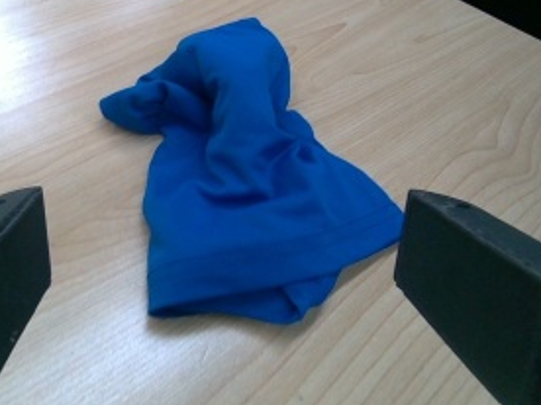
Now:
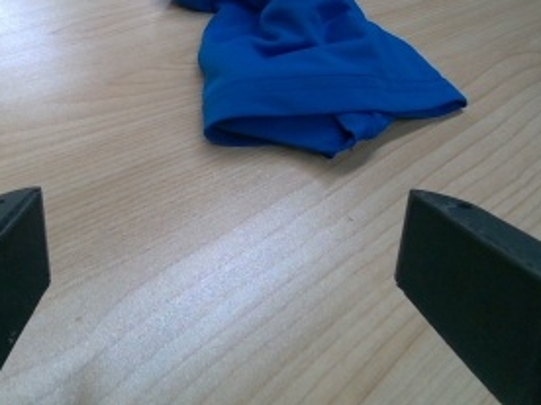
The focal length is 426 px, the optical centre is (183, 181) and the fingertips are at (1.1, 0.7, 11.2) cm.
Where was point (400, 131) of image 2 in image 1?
[350, 274]
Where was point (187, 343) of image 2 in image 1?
out of view
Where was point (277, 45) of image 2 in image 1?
[223, 194]
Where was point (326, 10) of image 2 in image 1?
[270, 151]
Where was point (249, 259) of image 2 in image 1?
out of view
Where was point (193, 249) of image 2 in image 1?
out of view
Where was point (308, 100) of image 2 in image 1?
[254, 274]
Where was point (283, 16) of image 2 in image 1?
[227, 161]
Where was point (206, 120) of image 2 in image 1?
[151, 301]
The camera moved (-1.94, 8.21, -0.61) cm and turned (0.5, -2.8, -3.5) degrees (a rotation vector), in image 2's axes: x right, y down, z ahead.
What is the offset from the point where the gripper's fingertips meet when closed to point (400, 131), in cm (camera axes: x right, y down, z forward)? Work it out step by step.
In image 1: (350, 274)
Lens distortion: small
With the camera's turn undone = (350, 274) rotated by (-0.5, 2.8, 3.5) degrees = (369, 291)
Parallax in y = 291 - 131 = 160 px
Pixels from centre = 291 - 181 = 110 px
Depth = (focal length · move down - pixels from centre · move ahead) / parallax = (426 · 8.21 - 110 · (-0.61)) / 160 = (3497.46 - (-67.1)) / 160 = 3564.56 / 160 = 22.3 cm
Right of the camera = (x - centre x) · depth / focal length = (400 - 183) · 22.3 / 426 = 11.4 cm
Down from the camera = (y - centre y) · depth / focal length = (131 - 181) · 22.3 / 426 = -2.6 cm
Offset = (right, down, depth) - fingertips = (11.4, -2.6, 22.3) - (1.1, 0.7, 11.2) = (10.3, -3.3, 11.1) cm
Is that point where the fingertips would close? no
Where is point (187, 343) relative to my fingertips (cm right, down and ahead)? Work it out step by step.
In image 1: out of view, so can't triangulate
Estimated depth ≈ 14.6 cm
Right of the camera = (x - centre x) · depth / focal length = (187 - 183) · 14.6 / 426 = 0.1 cm
Down from the camera = (y - centre y) · depth / focal length = (343 - 181) · 14.6 / 426 = 5.6 cm
Offset = (right, down, depth) - fingertips = (0.1, 5.6, 14.6) - (1.1, 0.7, 11.2) = (-1.0, 4.9, 3.4) cm
Is that point where the fingertips would close? no
